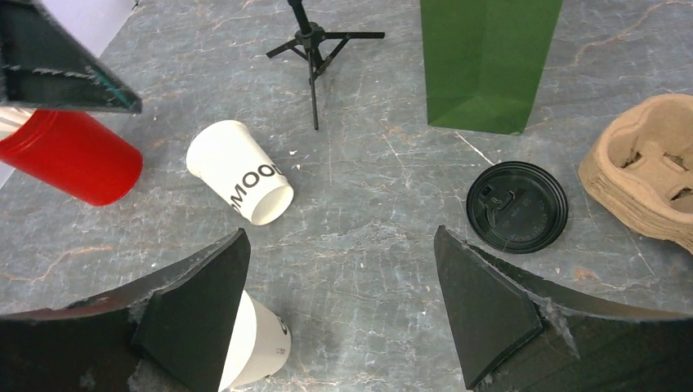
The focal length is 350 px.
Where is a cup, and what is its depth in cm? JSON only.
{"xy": [227, 161], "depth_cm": 39.2}
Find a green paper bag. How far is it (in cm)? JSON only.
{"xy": [487, 36], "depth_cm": 31.2}
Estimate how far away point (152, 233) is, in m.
0.467
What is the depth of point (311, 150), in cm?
46.7
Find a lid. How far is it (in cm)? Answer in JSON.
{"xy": [516, 195], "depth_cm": 35.7}
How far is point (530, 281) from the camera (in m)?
0.091
